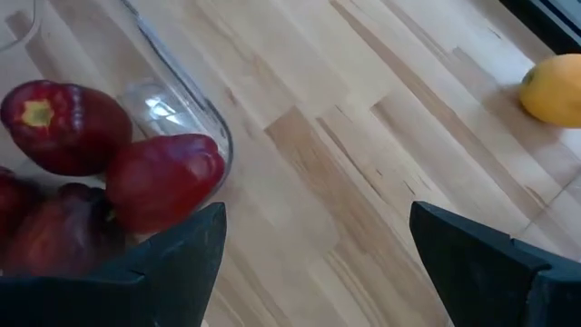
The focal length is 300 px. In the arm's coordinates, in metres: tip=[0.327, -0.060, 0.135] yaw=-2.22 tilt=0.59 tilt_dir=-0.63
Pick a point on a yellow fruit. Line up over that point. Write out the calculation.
Yellow fruit: pixel (551, 82)
Going straight down, the gripper lands at: (311, 226)
Gap right in the picture ≈ 0.199 m
Gap up in the picture ≈ 0.116 m
Picture right, in the arm's axes = (cos(yaw), sin(yaw)) = (cos(-2.22), sin(-2.22)) = (-0.605, -0.797)
Picture up, in the arm's axes = (-sin(yaw), cos(yaw)) = (0.797, -0.605)
Move = gap right · picture right + gap up · picture up = 0.199 · (-0.605, -0.797) + 0.116 · (0.797, -0.605) = (-0.028, -0.229) m
New position = tip + move = (0.327, -0.060) + (-0.028, -0.229) = (0.299, -0.289) m
Length of the move = √((-0.028)² + (-0.229)²) = 0.231 m
Lined up already (within 0.02 m)? 0.231 ≥ 0.02, so no
